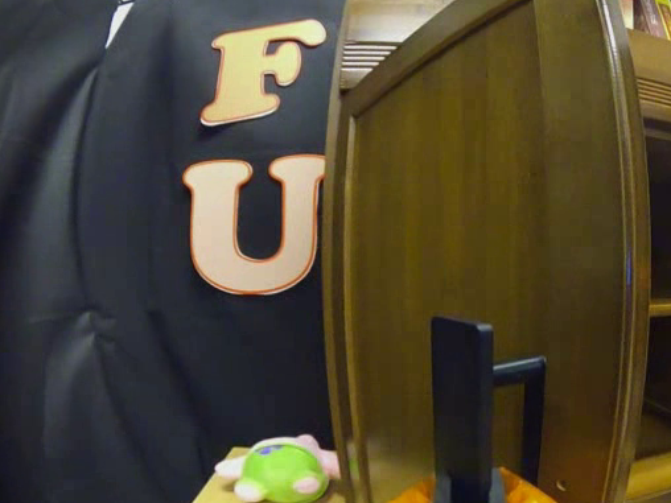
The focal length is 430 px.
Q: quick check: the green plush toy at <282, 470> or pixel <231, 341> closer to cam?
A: green plush toy at <282, 470>
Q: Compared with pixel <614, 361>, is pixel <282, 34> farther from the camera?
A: Yes
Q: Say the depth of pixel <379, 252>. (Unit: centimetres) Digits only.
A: 30.2
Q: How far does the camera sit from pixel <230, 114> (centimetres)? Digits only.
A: 87.1
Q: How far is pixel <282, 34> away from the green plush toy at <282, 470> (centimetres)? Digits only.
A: 100.5
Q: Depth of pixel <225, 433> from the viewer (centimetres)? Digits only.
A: 88.4
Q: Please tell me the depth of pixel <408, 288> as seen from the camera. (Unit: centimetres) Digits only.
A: 25.5
